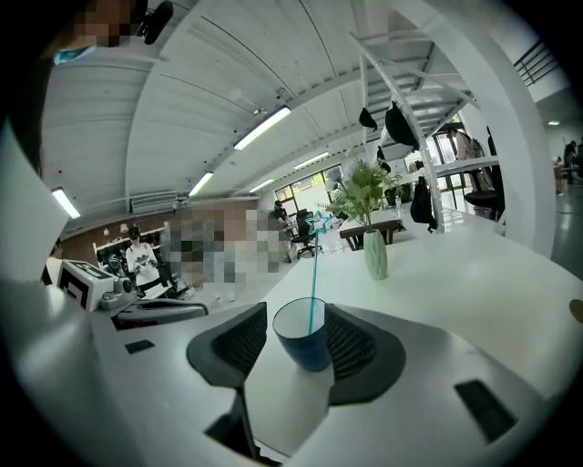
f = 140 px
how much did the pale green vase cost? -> Can't tell from a photo.
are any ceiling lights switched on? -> Yes, several long ceiling lights are lit.
is the camera less than 0.31 meters away from the cup at [305, 351]
Return a boolean. -> True
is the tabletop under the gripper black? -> No, the tabletop is white.
